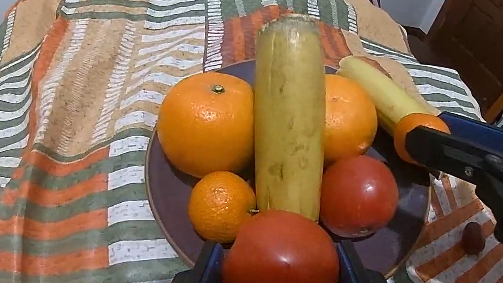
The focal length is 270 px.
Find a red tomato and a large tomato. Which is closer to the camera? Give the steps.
Red tomato: at (359, 190), depth ~ 13.7 cm
Large tomato: at (280, 267), depth ~ 9.4 cm
Depths: 9.4 < 13.7
Answer: large tomato
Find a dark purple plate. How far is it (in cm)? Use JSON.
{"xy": [382, 252], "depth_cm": 15.4}
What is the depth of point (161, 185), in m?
0.15
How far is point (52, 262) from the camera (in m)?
0.12
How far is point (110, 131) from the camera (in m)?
0.17
